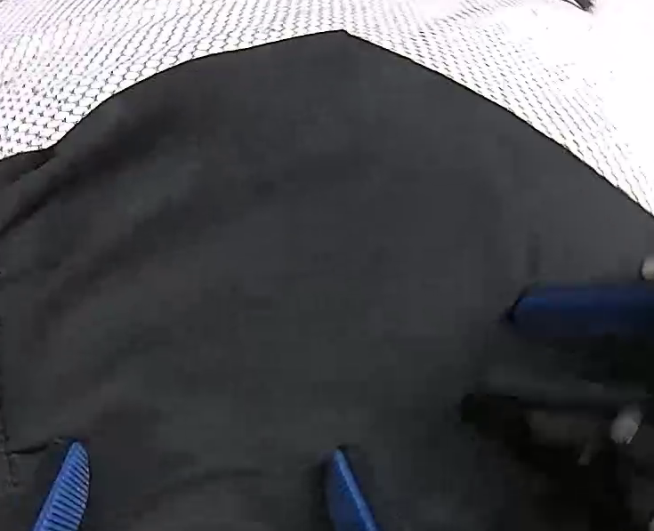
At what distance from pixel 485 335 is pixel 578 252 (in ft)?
0.23

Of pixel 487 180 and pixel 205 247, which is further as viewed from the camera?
pixel 487 180

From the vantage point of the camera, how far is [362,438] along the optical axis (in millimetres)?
140

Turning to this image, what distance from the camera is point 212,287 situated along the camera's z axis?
0.16 m

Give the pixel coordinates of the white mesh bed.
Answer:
(237, 3)

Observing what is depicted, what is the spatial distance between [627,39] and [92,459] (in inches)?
26.64

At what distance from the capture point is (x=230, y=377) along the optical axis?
14.3 centimetres

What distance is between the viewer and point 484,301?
181mm

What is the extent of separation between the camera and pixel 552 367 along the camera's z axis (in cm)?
16.8

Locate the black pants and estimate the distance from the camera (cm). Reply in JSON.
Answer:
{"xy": [262, 252], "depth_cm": 17.6}

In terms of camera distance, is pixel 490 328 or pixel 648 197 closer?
pixel 490 328

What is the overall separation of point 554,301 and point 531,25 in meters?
0.43

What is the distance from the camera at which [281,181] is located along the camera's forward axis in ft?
0.66

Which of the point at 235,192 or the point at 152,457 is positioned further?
the point at 235,192

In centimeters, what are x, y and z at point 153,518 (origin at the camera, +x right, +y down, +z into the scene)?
(-3.8, 5.9, 11.3)

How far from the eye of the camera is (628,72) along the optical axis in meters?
0.47

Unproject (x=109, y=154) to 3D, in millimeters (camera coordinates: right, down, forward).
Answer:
(-79, -43, 190)

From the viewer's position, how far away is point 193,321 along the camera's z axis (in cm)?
15.2

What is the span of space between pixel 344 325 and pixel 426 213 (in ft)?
0.21
